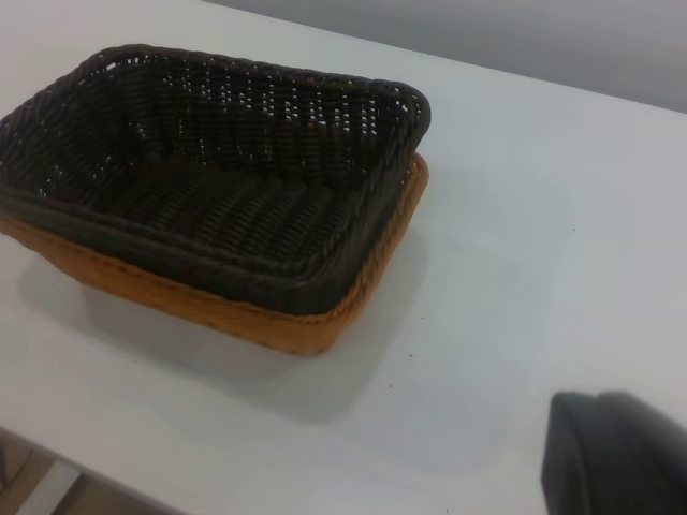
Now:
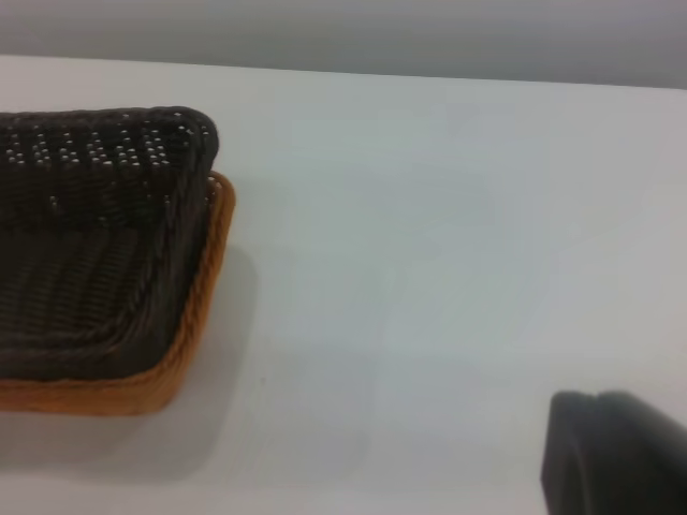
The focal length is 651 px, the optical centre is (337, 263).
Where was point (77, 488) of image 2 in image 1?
[232, 402]
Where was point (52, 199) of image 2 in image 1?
[266, 145]
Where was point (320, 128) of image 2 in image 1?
[524, 131]
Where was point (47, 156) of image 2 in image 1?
[272, 105]
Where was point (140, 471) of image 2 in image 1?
[287, 404]
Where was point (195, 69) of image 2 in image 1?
[414, 53]
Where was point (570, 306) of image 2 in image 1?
out of view
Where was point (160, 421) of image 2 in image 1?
[314, 365]
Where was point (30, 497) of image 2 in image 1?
[192, 397]
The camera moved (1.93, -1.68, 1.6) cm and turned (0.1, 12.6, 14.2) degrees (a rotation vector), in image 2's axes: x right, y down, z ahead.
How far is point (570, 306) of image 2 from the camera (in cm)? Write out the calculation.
Same point in image 1: out of view, so can't triangulate
Depth ≈ 49.7 cm
